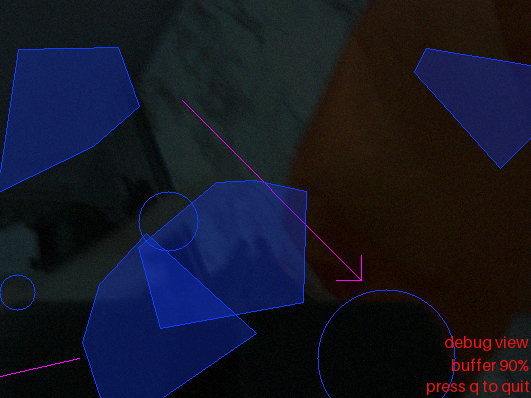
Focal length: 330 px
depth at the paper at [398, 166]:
14 cm.
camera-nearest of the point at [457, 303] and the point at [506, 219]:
The point at [506, 219].
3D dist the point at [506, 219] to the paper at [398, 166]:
4 cm.
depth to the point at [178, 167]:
45 cm.
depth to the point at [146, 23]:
50 cm.
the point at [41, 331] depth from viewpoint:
3 cm.
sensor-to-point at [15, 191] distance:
64 cm.
